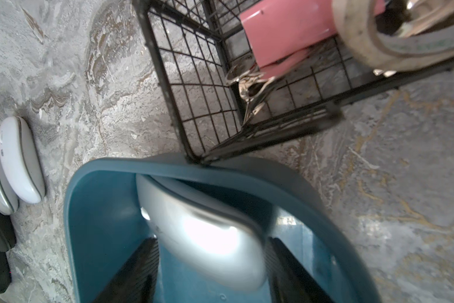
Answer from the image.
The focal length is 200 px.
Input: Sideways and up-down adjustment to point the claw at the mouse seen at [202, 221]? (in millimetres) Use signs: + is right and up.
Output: -6, 9
